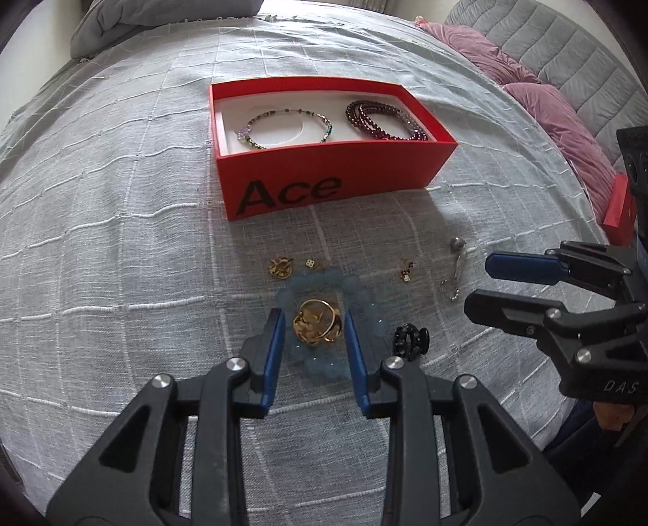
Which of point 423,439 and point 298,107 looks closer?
point 423,439

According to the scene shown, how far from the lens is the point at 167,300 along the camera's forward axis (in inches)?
5.20

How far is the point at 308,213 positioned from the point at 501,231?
203mm

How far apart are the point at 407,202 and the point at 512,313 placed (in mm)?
131

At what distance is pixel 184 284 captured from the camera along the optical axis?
0.450 ft

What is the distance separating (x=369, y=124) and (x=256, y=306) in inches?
5.94

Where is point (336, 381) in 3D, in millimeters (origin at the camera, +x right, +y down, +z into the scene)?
(13, 73, 129)

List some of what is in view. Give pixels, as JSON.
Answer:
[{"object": "gold ring", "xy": [316, 326]}, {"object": "pale blue bracelet", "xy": [365, 312]}]

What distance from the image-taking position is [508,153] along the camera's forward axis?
0.294m

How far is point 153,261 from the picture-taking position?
0.140 meters

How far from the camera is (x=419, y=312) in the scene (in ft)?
0.509

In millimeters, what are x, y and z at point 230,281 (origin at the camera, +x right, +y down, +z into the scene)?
(-50, 16, 144)

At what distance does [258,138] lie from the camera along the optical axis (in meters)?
0.148

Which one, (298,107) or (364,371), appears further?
(298,107)

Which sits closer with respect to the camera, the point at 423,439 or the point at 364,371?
the point at 423,439

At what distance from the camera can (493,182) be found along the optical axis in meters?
0.241

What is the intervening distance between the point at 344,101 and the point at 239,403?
0.218 metres

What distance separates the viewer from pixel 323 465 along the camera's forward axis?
0.104 m
